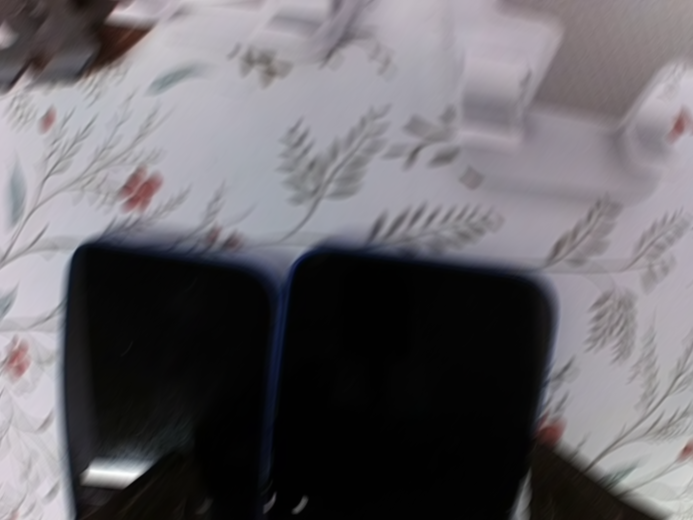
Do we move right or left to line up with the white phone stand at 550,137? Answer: right
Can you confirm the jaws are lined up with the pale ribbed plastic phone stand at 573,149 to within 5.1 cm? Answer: no
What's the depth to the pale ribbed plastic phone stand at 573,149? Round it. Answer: 9 cm
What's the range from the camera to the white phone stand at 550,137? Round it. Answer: 9 cm
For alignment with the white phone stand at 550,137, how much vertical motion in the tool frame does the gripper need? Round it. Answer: 8 cm up
